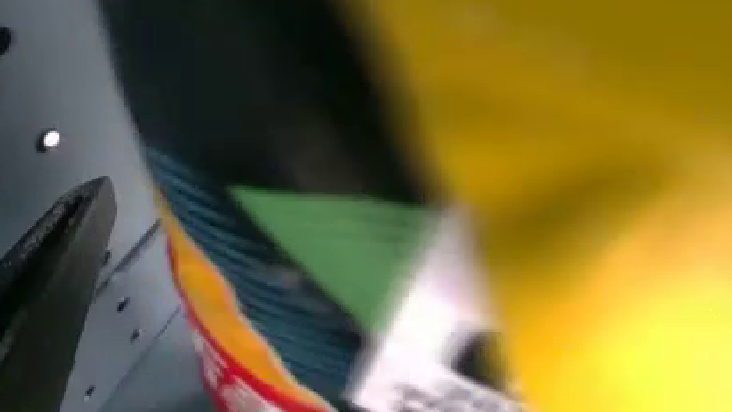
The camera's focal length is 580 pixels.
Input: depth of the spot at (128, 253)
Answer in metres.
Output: Depth: 0.156 metres.
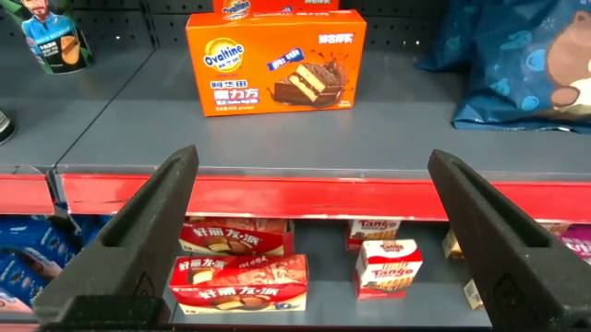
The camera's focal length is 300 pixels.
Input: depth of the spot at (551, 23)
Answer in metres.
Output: Depth: 0.290 metres.
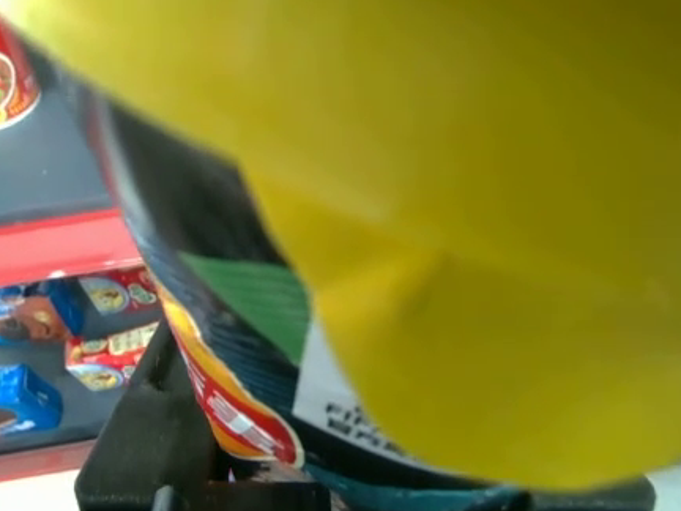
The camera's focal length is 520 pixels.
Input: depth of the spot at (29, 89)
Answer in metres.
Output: Depth: 0.334 metres.
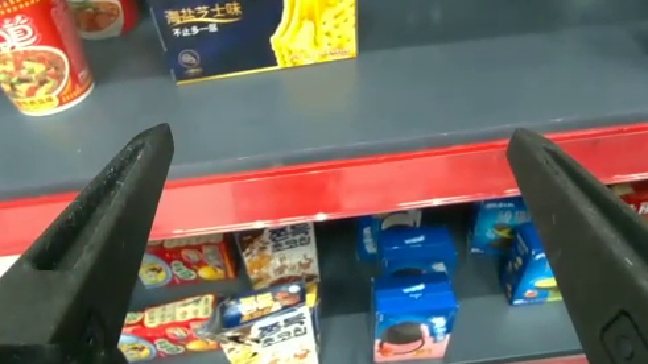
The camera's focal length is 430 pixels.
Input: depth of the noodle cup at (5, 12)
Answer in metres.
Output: Depth: 0.263 metres.
